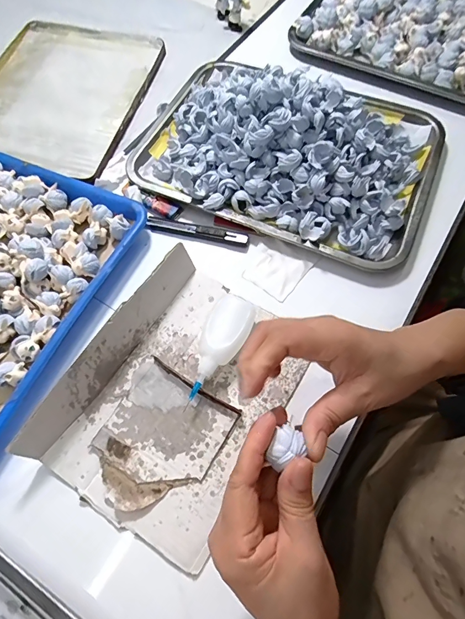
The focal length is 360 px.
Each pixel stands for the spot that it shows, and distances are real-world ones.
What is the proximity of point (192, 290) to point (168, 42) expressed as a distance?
43.5cm

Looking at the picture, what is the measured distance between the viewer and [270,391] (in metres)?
0.345

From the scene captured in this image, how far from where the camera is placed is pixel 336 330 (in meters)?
0.230

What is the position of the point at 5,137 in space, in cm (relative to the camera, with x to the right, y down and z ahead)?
(-30.1, -22.9, 47.9)

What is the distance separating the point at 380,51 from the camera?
0.487 meters

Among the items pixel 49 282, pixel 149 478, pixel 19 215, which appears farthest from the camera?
pixel 19 215

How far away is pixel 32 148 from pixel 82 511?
434 millimetres

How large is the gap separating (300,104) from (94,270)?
285mm

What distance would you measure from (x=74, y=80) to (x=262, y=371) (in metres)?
0.527

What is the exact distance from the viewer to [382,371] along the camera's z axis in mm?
232

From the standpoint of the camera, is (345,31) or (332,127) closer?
(332,127)

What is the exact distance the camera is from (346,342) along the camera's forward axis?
23.0cm

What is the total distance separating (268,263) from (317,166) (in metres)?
0.114

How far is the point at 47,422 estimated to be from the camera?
0.304m

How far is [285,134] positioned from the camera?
40.2 centimetres

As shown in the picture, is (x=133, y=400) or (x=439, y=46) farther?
(x=439, y=46)

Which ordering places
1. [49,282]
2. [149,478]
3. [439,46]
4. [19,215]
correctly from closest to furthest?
1. [149,478]
2. [49,282]
3. [19,215]
4. [439,46]

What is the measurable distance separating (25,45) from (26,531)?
652 millimetres

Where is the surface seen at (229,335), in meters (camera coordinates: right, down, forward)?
(-0.003, 0.024, 0.337)

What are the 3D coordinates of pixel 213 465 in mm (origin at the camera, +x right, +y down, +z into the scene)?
(-17, 137, 318)

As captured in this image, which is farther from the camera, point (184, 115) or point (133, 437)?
point (184, 115)

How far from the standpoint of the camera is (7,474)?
12.28 inches

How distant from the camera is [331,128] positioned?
389 mm
